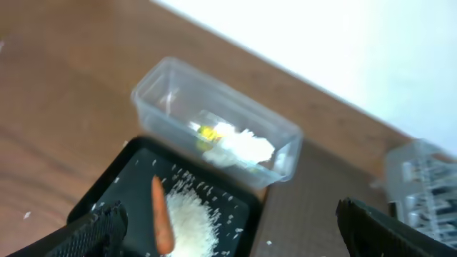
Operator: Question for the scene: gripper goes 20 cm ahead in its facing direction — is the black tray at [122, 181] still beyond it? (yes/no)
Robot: yes
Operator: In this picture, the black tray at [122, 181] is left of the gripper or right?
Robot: Aligning the TCP with the black tray at [122, 181] requires a shift to the left.
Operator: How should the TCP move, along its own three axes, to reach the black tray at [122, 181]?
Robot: The fingertips will meet the black tray at [122, 181] after a gripper-frame move of 19.1 cm to the left, 19.3 cm down and 25.6 cm forward.
